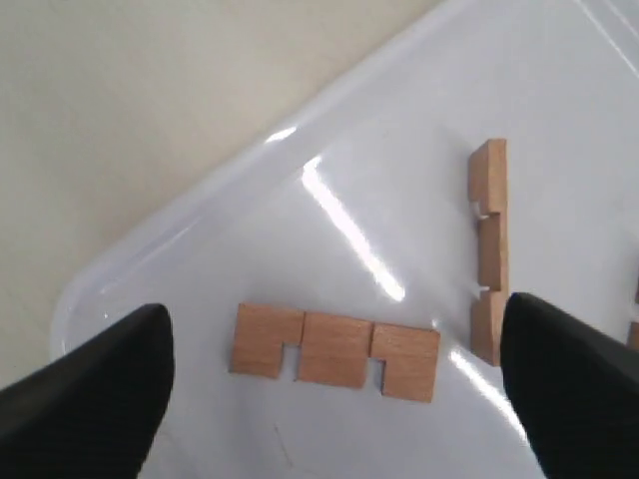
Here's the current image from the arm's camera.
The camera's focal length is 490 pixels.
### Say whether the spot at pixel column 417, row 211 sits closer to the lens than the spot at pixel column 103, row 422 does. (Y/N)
N

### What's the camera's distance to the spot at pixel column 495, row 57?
7.9 inches

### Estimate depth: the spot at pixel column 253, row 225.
7.6 inches

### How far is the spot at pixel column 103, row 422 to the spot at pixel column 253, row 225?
4.2 inches

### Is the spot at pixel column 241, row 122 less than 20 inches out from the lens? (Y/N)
Y

